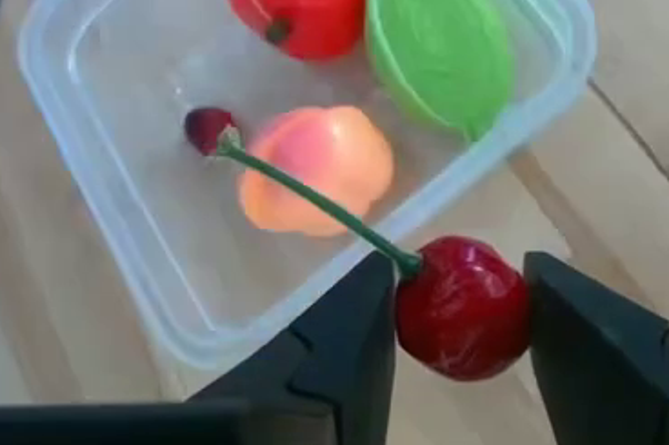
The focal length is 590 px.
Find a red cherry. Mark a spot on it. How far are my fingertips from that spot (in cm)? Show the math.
Where the fingertips would meet: pixel (474, 275), depth: about 10.9 cm
Red cherry: pixel (462, 302), depth: about 9.3 cm
Ahead = object depth - fingertip depth = 9.3 - 10.9 = -1.6 cm
Right of the fingertips: about -0.3 cm
Down from the fingertips: about 0.1 cm
Total distance = sqrt(ahead^2 + right^2 + down^2) = sqrt((-1.6)^2 + (-0.3)^2 + 0.1^2) = 1.6 cm
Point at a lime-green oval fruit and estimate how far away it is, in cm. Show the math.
Location: (439, 33)
Edges: (377, 70), (507, 27)
Apparent span = sqrt((507 - 377)^2 + (70 - 27)^2) = 137 px
Physical span: about 4.8 cm
Distance = focal length * physical span / apparent span = 590 * 4.8 / 137 = 20.7 cm
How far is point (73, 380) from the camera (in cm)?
27.6
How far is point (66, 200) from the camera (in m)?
0.295
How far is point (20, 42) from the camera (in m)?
0.226
